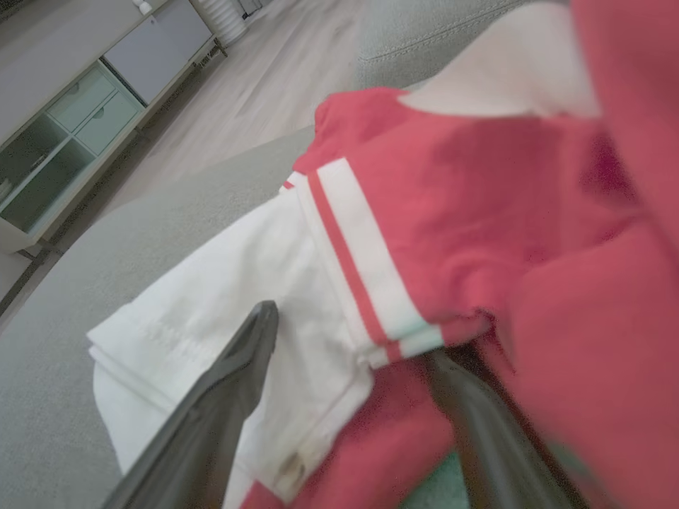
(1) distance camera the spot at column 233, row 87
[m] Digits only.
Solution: 2.077
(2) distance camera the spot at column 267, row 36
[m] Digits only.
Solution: 2.470
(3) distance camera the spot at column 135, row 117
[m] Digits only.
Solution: 2.053
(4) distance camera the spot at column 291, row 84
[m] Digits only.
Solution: 1.590
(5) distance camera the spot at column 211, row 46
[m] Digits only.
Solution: 2.665
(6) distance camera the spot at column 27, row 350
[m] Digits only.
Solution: 0.278
